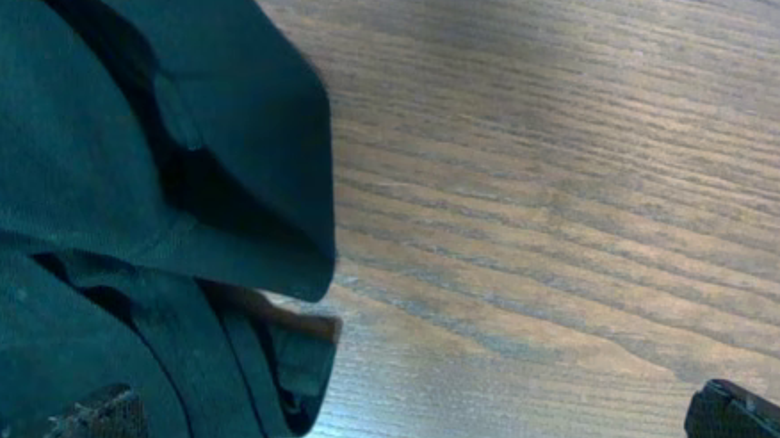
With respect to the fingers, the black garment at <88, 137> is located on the left.
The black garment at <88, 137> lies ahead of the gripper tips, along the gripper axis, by 12 centimetres.
